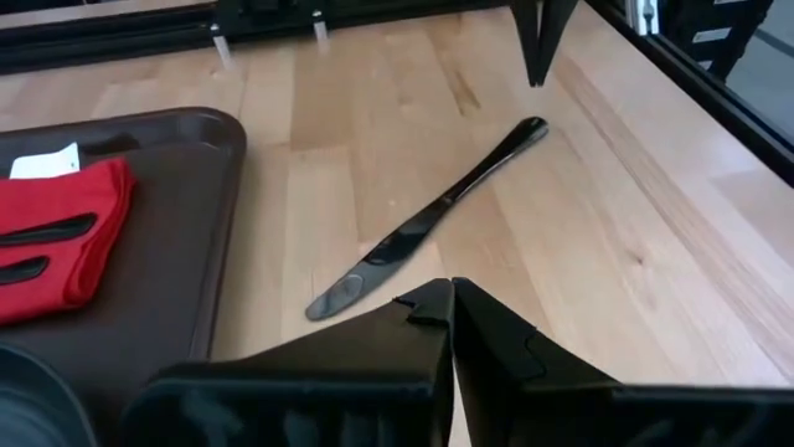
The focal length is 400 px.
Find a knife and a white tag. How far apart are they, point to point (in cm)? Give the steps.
Knife: at (387, 256), depth: about 24.3 cm
White tag: at (47, 165), depth: about 28.7 cm
Offset across the image: about 25.4 cm
Depth offset = 28.7 - 24.3 = 4.4 cm
Total distance = sqrt(offset across the image^2 + depth offset^2) = sqrt(25.4^2 + 4.4^2) = 25.8 cm
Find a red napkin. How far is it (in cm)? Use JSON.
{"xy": [42, 200], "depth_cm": 27.0}
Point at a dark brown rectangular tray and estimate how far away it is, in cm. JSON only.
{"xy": [142, 329], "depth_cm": 22.0}
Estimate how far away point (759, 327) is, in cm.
20.2
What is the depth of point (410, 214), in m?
0.265
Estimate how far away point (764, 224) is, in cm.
24.3
